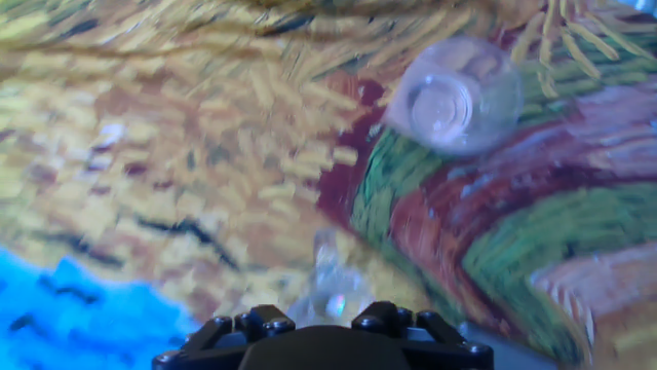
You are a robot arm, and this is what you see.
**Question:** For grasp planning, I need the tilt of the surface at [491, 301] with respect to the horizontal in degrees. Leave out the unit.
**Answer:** 0

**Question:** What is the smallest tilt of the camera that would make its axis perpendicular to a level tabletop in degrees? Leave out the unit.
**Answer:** 5

